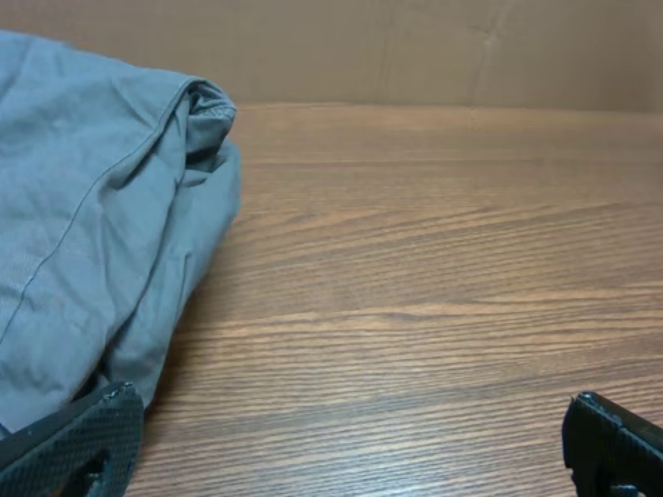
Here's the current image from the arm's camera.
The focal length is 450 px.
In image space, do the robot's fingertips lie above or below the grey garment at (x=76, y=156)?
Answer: Below.
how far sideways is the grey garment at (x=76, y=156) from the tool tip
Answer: Left: 13 cm.
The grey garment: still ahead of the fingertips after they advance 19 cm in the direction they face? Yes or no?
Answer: No.
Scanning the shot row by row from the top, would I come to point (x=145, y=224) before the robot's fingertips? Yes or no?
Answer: Yes.
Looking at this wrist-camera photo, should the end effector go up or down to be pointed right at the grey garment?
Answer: Up.
